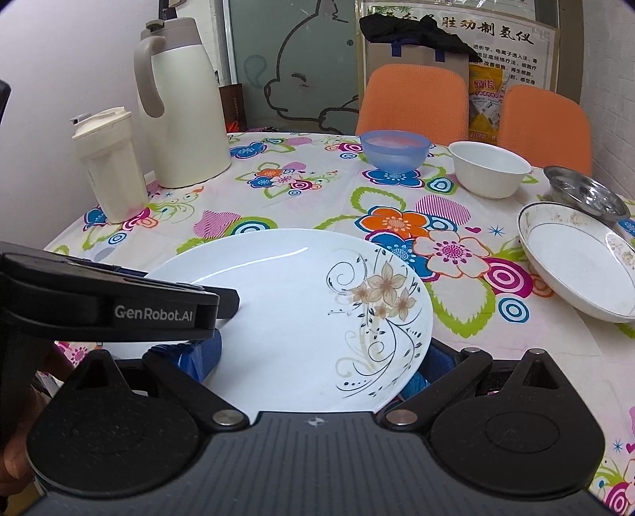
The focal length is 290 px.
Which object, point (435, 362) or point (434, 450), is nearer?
point (434, 450)

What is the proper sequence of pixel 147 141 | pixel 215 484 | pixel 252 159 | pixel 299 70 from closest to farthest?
pixel 215 484 → pixel 147 141 → pixel 252 159 → pixel 299 70

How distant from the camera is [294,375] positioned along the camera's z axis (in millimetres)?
136

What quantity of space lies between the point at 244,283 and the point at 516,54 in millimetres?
1454

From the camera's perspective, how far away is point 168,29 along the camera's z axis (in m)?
0.268

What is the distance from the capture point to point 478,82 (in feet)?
3.117

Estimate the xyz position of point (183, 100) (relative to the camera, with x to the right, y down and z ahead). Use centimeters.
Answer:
(-18.0, -21.3, 32.7)

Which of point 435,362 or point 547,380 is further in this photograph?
point 435,362

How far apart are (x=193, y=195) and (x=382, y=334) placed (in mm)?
330

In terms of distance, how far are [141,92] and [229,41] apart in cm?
154.5

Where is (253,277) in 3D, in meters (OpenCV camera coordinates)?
(-0.041, 0.012, 0.186)

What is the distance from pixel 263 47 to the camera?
132.0 cm

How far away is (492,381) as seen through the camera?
0.078m

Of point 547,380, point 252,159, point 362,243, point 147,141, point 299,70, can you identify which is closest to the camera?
point 547,380

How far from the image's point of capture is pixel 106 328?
0.069 metres

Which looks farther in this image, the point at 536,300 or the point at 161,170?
the point at 161,170

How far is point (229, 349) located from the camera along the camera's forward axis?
0.482 feet

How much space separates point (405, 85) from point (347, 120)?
682mm

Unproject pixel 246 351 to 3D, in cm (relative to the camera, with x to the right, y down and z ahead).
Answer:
(-3.7, 4.8, 14.7)

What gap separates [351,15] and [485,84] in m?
0.707

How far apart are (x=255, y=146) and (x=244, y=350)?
0.466 meters

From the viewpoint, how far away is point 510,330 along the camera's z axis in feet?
0.568

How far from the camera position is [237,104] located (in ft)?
4.867
